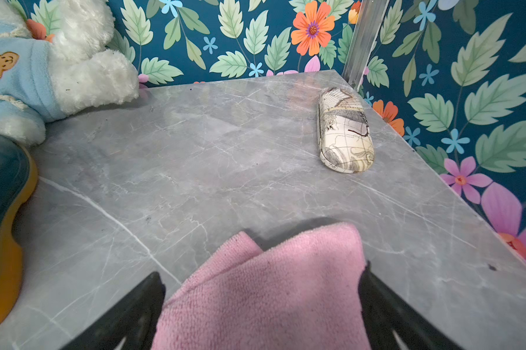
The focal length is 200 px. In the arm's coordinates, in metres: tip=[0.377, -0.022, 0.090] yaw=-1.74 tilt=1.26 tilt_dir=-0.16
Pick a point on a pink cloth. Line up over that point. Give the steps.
Pink cloth: at (275, 299)
Where the gripper would land: (256, 307)
Offset right in the image ≈ 0.012 m
Offset up in the image ≈ 0.004 m
Image right, in the arm's axes = (cos(yaw), sin(yaw)) = (cos(-1.74), sin(-1.74)) = (-0.168, -0.986)
Image up, in the arm's axes = (-sin(yaw), cos(yaw)) = (0.986, -0.168)
Move = offset right · image right + offset up · image up = 0.012 · (-0.168, -0.986) + 0.004 · (0.986, -0.168) = (0.002, -0.013) m
Goal = tip + move = (0.377, -0.022) + (0.002, -0.013) = (0.379, -0.035) m
Length of the move = √(0.002² + (-0.013)²) = 0.013 m
Lined up already (within 0.02 m)? 0.013 < 0.02, so yes
